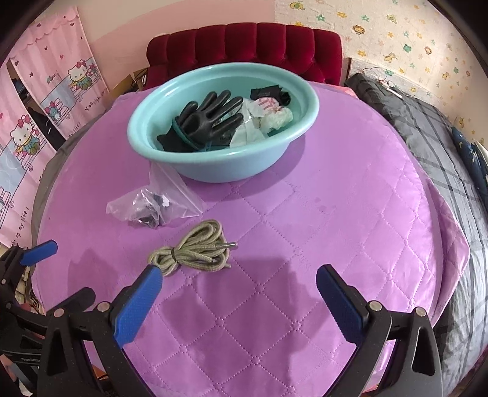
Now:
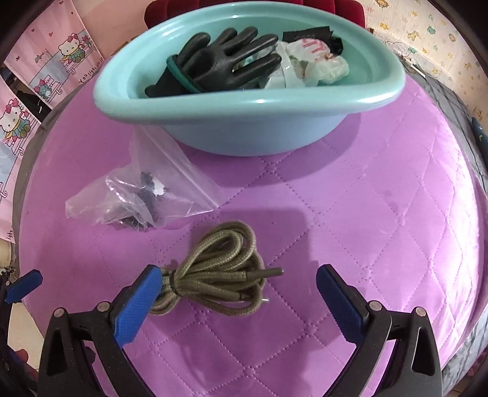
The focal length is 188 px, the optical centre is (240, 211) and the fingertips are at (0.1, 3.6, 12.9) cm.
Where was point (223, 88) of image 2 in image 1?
[206, 140]
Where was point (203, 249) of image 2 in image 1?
[191, 234]
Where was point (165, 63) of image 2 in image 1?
[171, 121]
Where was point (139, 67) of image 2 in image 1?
[152, 118]
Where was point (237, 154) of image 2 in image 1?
[214, 182]
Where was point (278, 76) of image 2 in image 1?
[241, 129]
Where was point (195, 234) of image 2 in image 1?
[188, 229]
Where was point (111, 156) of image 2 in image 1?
[126, 178]
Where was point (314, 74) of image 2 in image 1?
[266, 124]
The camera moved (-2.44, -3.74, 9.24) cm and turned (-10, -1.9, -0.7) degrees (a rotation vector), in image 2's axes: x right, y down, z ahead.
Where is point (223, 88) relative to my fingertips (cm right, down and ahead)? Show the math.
Match in image 1: (206, 140)
Lens distortion: too large to triangulate
Depth ≈ 13.5 cm
Right of the camera ≈ -1.5 cm
Down from the camera ≈ -10.5 cm
Offset = (right, down, depth) - fingertips = (-1.5, -10.5, 13.5) - (0.1, 3.6, 12.9) = (-1.6, -14.1, 0.6) cm
If I closed now, would that point be between the fingertips? no
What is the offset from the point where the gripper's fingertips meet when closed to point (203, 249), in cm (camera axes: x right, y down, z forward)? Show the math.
Match in image 1: (191, 234)
Lens distortion: small
Corrected for the turn = (191, 234) rotated by (10, 1.9, 0.7) degrees = (198, 200)
Parallax in y = 200 - 249 = -49 px
Pixels from centre = 200 - 211 = -11 px
Depth = (focal length · move down - pixels from centre · move ahead) / parallax = (188 · (-3.74) - (-11) · 9.24) / (-49) = (-703.12 - (-101.64)) / (-49) = -601.48 / (-49) = 12.3 cm
Right of the camera = (x - centre x) · depth / focal length = (203 - 240) · 12.3 / 188 = -2.4 cm
Down from the camera = (y - centre y) · depth / focal length = (249 - 211) · 12.3 / 188 = 2.5 cm
Offset = (right, down, depth) - fingertips = (-2.4, 2.5, 12.3) - (0.1, 3.6, 12.9) = (-2.5, -1.1, -0.6) cm
If I closed now, would that point be between the fingertips? maybe
